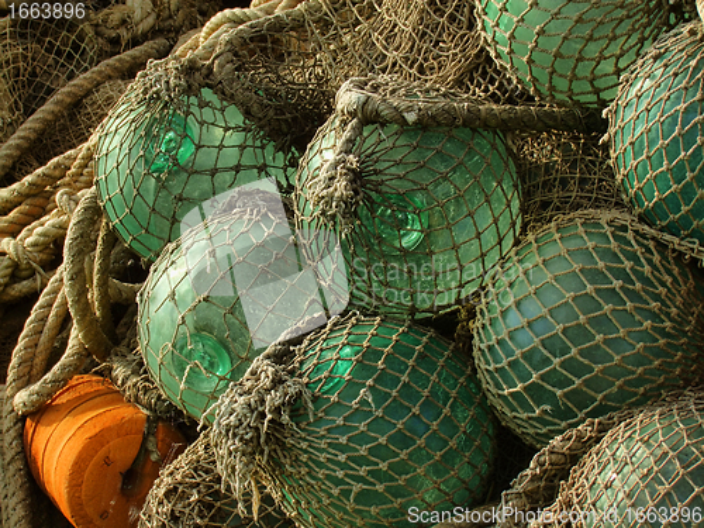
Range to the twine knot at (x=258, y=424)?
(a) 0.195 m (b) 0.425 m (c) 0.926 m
(c) 0.926 m
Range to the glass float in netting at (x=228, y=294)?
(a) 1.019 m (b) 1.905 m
(a) 1.019 m
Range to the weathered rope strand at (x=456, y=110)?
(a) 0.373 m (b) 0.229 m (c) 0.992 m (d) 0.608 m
(c) 0.992 m
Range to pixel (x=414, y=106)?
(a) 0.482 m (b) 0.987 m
(b) 0.987 m
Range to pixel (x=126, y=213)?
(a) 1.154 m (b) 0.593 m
(a) 1.154 m
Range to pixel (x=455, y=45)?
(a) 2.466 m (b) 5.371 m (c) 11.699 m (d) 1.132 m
(d) 1.132 m
